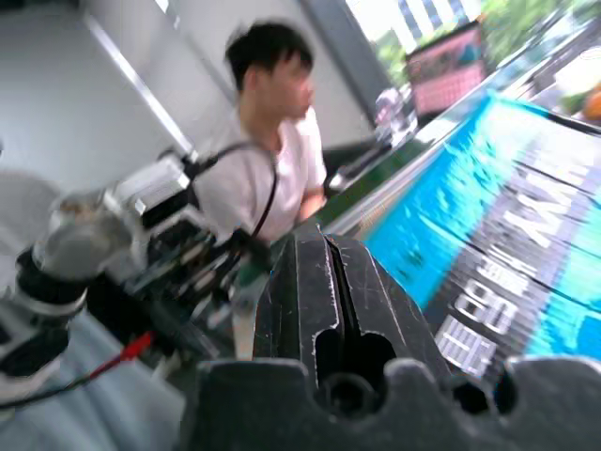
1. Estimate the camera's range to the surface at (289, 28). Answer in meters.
0.875 meters.
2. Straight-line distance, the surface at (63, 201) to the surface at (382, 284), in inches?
12.8 inches.
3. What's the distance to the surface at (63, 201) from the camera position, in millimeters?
311 millimeters.
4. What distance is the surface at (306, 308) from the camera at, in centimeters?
6.4 centimeters.
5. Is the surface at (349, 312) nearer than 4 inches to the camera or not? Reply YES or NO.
YES.
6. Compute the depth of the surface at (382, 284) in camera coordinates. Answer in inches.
2.8 inches.
